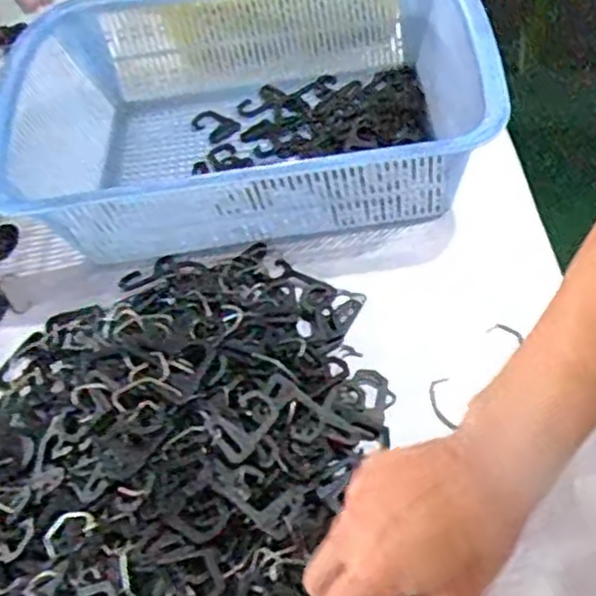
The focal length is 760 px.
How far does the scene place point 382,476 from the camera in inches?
13.89

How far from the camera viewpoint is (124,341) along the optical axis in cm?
48.8

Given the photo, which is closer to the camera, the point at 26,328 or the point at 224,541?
the point at 224,541

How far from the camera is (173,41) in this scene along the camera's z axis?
2.230ft

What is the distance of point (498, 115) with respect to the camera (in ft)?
1.578

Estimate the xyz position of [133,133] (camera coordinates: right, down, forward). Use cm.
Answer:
(-14.3, -14.6, 68.3)

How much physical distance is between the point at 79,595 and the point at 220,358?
143 mm

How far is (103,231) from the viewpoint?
0.547 m

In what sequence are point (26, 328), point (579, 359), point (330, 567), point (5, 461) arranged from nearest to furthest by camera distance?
1. point (579, 359)
2. point (330, 567)
3. point (5, 461)
4. point (26, 328)

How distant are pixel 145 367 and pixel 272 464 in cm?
9.5

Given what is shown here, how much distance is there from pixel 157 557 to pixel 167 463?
0.158 ft

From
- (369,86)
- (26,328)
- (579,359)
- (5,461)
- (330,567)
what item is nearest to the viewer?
(579,359)

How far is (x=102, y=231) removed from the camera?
1.795ft

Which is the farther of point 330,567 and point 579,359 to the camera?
point 330,567

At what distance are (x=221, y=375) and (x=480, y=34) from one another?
309 mm

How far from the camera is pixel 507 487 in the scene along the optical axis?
322 mm

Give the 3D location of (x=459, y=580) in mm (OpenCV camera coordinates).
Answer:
(70, 121, 330)

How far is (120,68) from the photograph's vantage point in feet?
2.248

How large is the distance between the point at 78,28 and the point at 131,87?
6.8cm

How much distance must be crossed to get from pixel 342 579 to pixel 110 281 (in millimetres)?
317

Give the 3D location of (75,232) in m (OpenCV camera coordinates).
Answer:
(-0.152, -0.047, 0.548)

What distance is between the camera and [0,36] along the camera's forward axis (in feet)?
2.683

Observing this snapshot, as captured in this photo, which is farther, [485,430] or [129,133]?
[129,133]
